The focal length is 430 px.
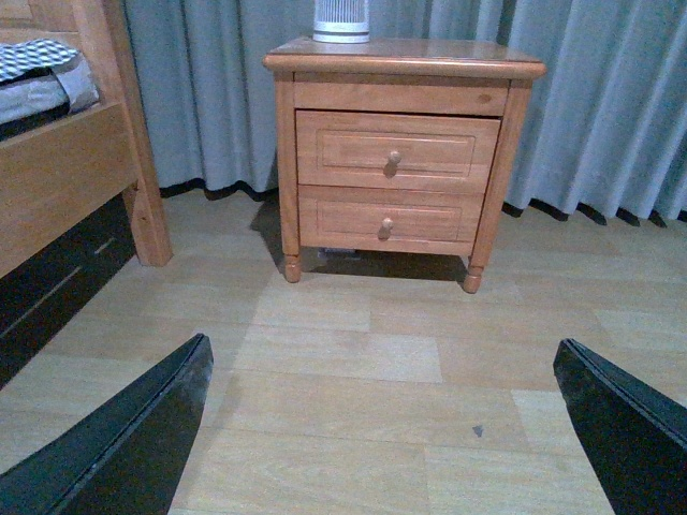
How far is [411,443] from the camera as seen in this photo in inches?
25.29

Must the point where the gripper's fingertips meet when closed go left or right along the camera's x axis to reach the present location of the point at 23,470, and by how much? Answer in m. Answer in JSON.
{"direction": "left", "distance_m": 0.055}

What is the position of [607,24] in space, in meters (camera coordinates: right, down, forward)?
(0.605, -0.549, 0.973)

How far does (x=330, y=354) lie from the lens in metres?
0.803

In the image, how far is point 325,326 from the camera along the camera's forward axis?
0.874 m

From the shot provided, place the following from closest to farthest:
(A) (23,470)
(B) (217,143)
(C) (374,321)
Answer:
(A) (23,470), (C) (374,321), (B) (217,143)

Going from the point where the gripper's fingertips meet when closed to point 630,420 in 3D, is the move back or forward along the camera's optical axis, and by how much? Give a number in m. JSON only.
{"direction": "back", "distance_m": 0.024}

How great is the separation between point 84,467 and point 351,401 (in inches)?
26.78

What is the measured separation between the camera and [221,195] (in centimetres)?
141.0

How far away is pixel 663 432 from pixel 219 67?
1.185 metres

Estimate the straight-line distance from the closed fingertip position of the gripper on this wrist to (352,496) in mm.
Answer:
553

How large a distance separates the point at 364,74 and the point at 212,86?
1.784 ft

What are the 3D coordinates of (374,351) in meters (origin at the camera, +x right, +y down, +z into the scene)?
(0.059, 0.167, 0.815)

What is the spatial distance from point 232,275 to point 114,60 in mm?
493

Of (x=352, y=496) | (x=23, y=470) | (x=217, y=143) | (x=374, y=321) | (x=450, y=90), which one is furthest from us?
(x=217, y=143)

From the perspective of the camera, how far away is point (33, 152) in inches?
24.13

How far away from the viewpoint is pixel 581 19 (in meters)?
0.971

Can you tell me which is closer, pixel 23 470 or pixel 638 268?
pixel 23 470

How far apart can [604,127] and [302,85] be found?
0.849 m

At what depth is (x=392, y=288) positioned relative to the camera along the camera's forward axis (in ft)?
3.285

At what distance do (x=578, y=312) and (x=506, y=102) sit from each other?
0.490 metres

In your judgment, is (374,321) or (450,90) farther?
(374,321)

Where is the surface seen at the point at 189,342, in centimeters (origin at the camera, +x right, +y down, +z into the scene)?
(-3.4, 1.7, 9.4)

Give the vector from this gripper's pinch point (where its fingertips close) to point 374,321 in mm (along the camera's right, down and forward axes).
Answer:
(55, 99, 792)

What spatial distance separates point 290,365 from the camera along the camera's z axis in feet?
2.543

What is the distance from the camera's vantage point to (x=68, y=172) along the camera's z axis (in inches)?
26.69
